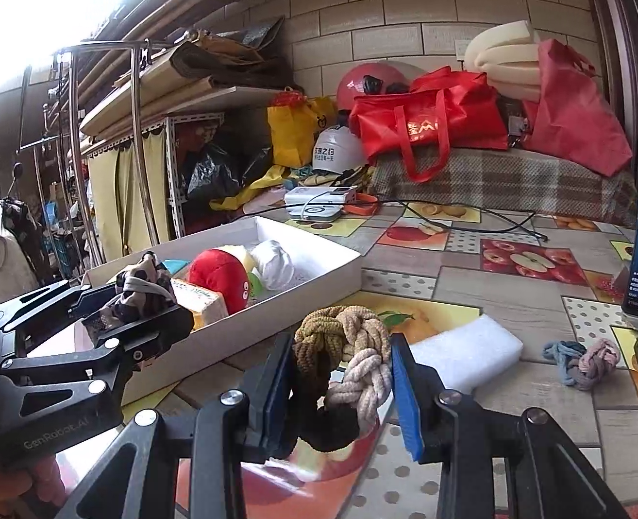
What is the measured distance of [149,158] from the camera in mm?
1024

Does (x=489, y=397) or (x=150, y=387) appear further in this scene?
(x=150, y=387)

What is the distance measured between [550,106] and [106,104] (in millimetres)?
1476

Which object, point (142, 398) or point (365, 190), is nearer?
point (142, 398)

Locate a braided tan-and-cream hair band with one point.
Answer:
(345, 347)

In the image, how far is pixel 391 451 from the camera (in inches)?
5.92

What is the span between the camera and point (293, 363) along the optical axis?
10.5 cm

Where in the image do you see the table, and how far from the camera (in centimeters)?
[514,401], 16.2 centimeters

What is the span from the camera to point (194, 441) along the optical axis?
5.9cm

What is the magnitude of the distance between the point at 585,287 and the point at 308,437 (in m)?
0.377

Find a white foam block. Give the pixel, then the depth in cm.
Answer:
(466, 352), 19.3 cm

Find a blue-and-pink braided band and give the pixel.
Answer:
(582, 364)

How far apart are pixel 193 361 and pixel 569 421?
28.9cm

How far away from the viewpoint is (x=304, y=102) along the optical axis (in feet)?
2.976

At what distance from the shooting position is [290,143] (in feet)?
3.081

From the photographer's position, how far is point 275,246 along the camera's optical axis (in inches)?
14.07

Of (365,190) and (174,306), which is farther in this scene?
(365,190)

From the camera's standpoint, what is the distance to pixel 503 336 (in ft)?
0.649

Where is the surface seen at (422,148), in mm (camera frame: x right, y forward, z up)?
(248, 665, 272)

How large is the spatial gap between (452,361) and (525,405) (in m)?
0.067

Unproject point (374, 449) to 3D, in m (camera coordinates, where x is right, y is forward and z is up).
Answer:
(0.032, 0.153, -0.115)
